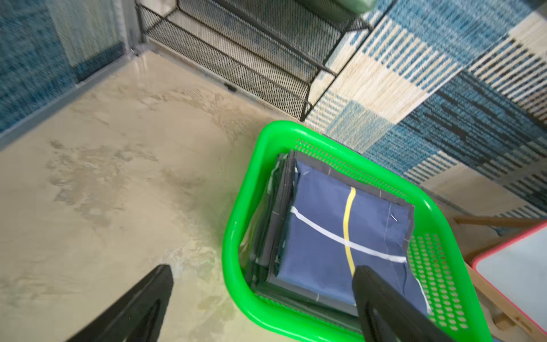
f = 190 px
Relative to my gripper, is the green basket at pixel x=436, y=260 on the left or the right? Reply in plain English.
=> In the photo, the green basket is found to the right of the gripper.
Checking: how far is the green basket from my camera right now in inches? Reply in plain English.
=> The estimated depth of the green basket from the camera is 12.9 inches.
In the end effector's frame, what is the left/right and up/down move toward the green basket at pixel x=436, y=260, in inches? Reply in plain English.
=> To center the green basket at pixel x=436, y=260 on the tool axis, the gripper moves 11.5 inches right and 7.7 inches down.
